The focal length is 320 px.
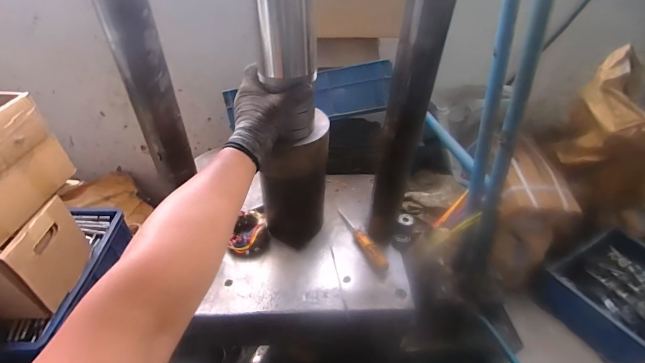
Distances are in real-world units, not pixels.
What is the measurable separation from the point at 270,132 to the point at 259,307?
0.322 m

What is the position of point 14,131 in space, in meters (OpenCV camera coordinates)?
(-0.574, -0.093, 0.604)

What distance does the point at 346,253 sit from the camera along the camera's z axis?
67.5 cm

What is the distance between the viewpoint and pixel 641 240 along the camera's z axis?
1.060 metres

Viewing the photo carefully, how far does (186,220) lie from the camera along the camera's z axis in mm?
323

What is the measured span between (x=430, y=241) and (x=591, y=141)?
23.97 inches

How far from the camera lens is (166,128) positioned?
50.8 centimetres

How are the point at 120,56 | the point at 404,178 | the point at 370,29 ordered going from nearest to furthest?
the point at 120,56
the point at 404,178
the point at 370,29

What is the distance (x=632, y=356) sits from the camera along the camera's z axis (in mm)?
864

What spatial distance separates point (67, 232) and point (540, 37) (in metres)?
0.981

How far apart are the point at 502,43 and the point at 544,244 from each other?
2.449 ft

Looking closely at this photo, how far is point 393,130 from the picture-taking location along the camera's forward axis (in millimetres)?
533

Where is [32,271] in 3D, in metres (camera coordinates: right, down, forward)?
(-0.574, 0.179, 0.643)

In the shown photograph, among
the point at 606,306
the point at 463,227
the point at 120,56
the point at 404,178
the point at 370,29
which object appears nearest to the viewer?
the point at 120,56

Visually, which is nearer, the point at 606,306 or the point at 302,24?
the point at 302,24

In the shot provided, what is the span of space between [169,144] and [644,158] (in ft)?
3.727

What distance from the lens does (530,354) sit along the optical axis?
94.7 cm

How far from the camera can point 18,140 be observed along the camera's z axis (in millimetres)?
611

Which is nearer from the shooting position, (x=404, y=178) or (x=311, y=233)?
(x=404, y=178)

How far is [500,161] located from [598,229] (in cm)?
78.0

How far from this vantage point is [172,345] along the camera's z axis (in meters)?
0.284

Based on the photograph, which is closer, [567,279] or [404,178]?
[404,178]

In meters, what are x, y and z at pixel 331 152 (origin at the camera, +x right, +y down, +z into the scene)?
(0.028, -0.087, 0.963)
